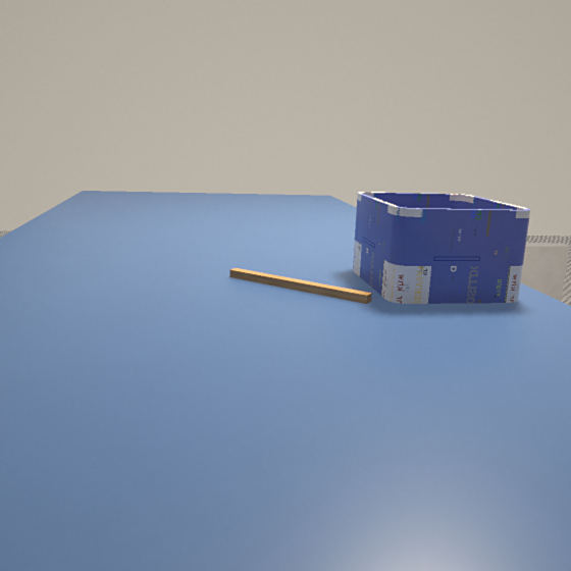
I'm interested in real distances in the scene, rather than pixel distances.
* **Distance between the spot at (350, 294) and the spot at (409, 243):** 2.6 inches
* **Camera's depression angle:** 14 degrees
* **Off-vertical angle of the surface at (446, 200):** 0 degrees
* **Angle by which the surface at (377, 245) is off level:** 90 degrees
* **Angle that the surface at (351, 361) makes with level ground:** 0 degrees
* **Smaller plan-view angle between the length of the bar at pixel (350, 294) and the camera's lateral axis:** 33 degrees
